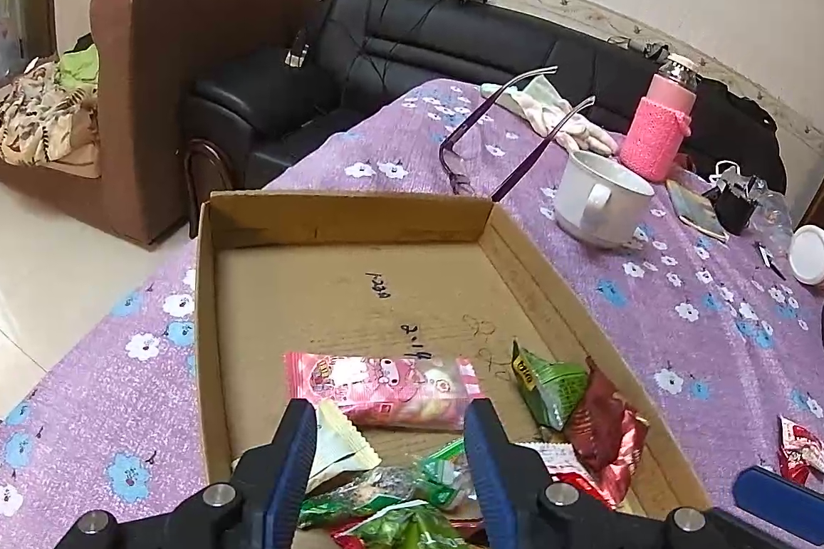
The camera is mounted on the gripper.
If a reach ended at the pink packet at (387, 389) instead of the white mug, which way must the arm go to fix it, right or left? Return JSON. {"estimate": "right"}
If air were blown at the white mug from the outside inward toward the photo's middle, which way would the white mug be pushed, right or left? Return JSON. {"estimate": "left"}
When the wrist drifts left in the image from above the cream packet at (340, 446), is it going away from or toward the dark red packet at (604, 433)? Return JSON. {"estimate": "away from"}
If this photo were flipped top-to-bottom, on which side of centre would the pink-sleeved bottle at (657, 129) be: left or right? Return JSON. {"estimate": "right"}
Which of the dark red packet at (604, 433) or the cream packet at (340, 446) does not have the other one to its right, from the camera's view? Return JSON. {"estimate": "the dark red packet"}
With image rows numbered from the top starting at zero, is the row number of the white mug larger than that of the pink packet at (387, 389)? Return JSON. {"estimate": "no"}
